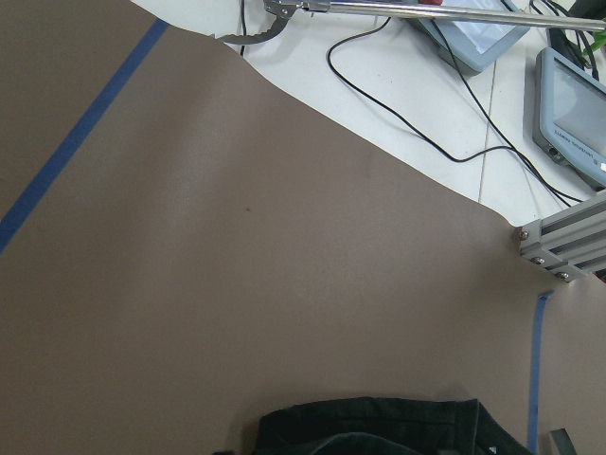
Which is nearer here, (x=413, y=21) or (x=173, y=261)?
(x=173, y=261)

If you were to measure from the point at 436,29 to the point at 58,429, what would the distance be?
0.651 metres

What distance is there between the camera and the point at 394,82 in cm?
59.8

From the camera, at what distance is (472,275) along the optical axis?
15.14 inches

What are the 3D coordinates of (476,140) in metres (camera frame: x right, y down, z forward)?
(0.247, -0.127, 0.628)

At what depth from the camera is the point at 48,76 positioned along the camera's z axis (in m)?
0.290

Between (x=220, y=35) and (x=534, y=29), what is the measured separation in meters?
0.640

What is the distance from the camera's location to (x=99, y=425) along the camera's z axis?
233mm

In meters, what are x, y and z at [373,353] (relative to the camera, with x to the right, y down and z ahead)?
(0.050, 0.089, 0.317)

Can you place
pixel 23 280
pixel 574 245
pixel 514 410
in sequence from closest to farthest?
1. pixel 23 280
2. pixel 514 410
3. pixel 574 245

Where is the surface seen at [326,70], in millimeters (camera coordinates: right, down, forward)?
(28, -199, 551)

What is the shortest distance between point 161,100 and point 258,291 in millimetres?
155

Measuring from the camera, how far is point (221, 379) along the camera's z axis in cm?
26.7

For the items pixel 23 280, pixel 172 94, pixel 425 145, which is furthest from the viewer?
pixel 425 145

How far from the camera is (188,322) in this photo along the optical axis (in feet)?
0.890

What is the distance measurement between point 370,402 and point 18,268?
0.761ft

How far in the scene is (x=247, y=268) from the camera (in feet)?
0.985

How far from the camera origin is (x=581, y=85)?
2.503 feet

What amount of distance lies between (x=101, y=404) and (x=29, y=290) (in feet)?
0.242

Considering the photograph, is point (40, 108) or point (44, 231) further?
point (40, 108)

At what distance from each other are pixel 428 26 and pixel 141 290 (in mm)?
568

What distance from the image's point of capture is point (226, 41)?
486 millimetres

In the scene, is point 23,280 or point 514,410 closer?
point 23,280
